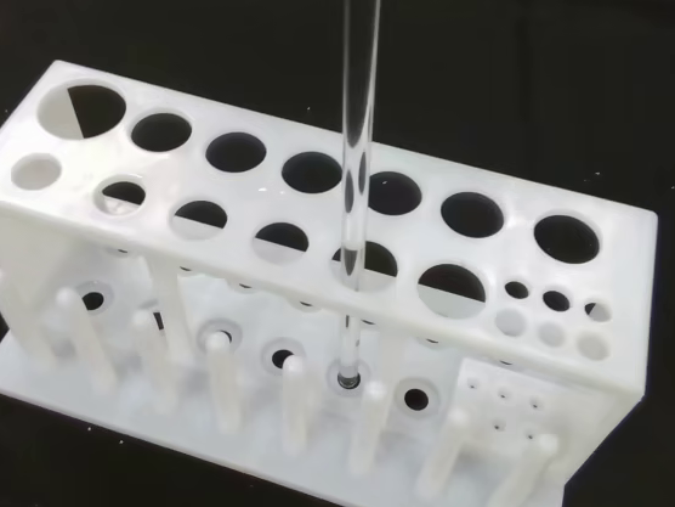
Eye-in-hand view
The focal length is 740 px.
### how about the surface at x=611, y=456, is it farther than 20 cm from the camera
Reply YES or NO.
YES

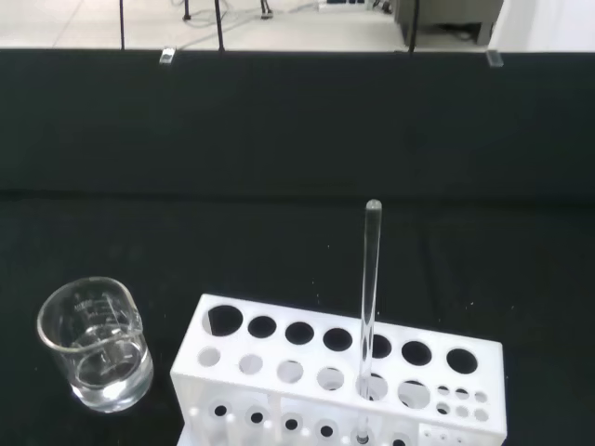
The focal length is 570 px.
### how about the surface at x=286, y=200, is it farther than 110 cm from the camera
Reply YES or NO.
NO

